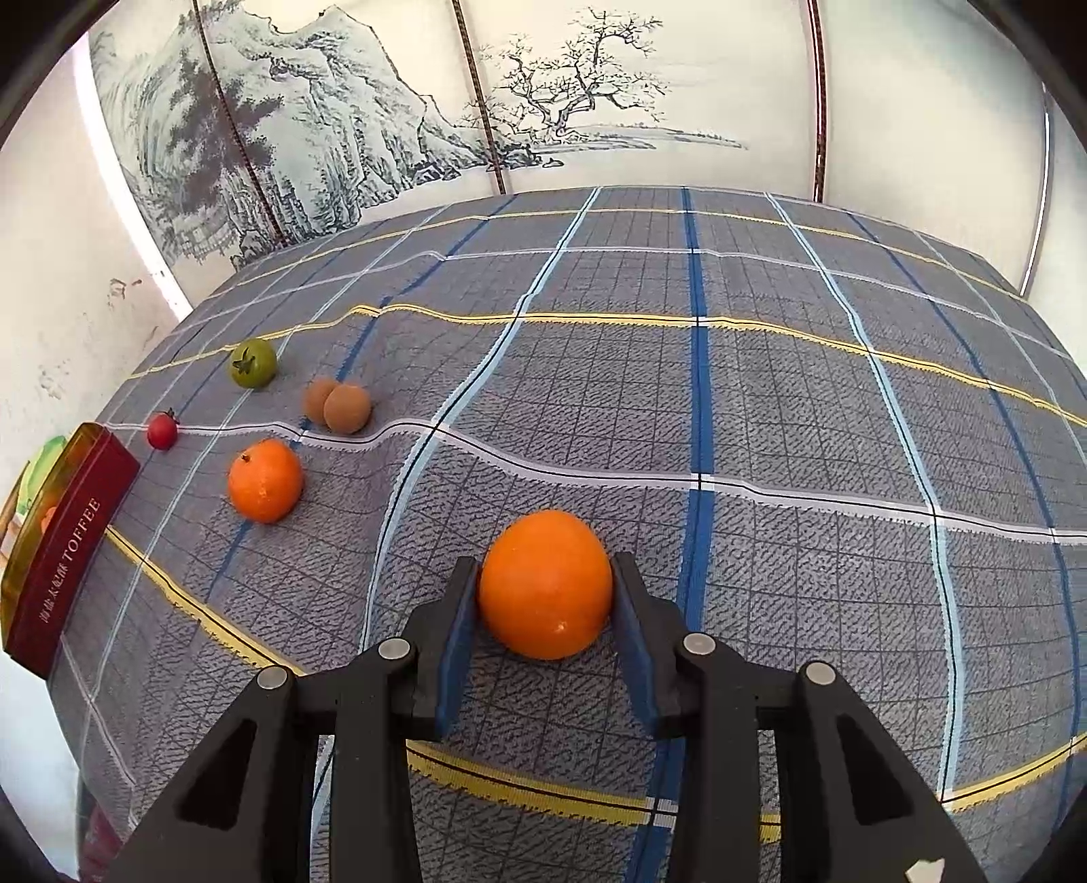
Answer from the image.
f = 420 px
**Question:** Who is nearer to the camera, the green tomato or the painted screen?
**Answer:** The green tomato

**Question:** Compared to 1.5 centimetres, is the orange wider?
**Answer:** Yes

**Question:** Depth estimate for the orange, please. Use centimetres.
**Answer:** Around 9.7 centimetres

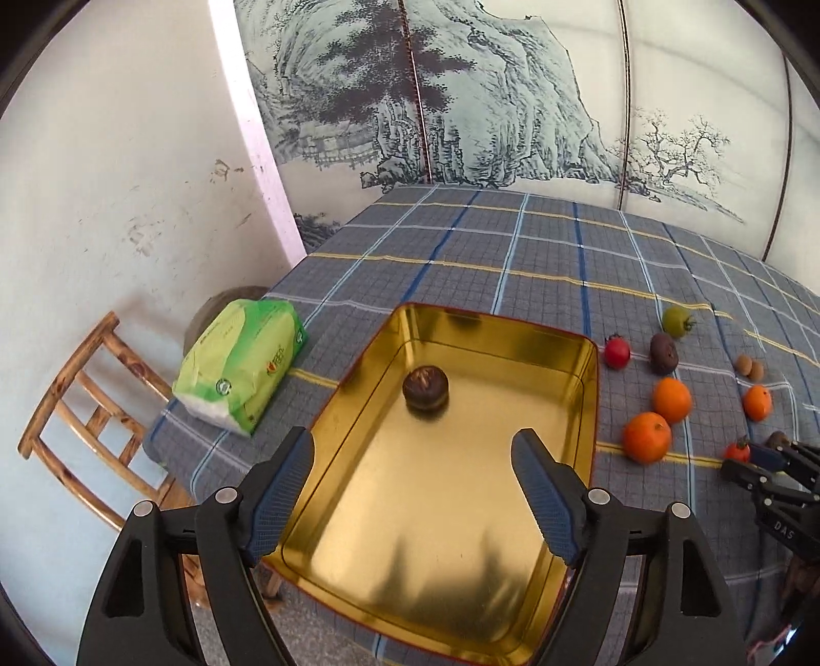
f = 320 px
**Question:** Compared to 1.5 centimetres, is the dark fruit wider?
**Answer:** Yes

**Question:** Depth estimate for the dark fruit, please. Use centimetres.
**Answer:** Around 24.5 centimetres

